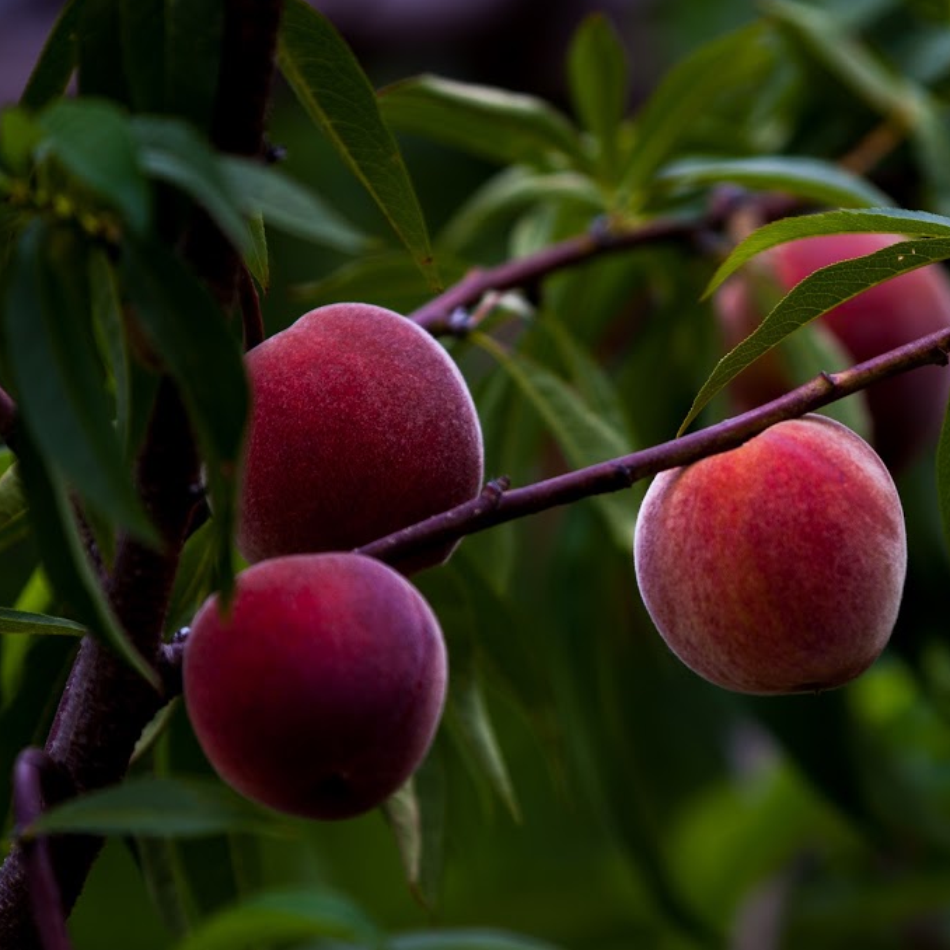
How far does the peach on branch seen at <775, 559> lie from the point of view of this shot in cm? A rough figure will do. Return JSON. Answer: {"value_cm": 61}
Which one is closer up, point <786, 458> or the green leaf seen at <196, 374>? Return JSON. Answer: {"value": "green leaf seen at <196, 374>"}
How far does the camera sit from point <866, 601> in cm? A rough figure will do. Return JSON. Answer: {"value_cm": 61}
Distance of point <671, 548> from camera < 100 cm? Return JSON. Answer: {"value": true}
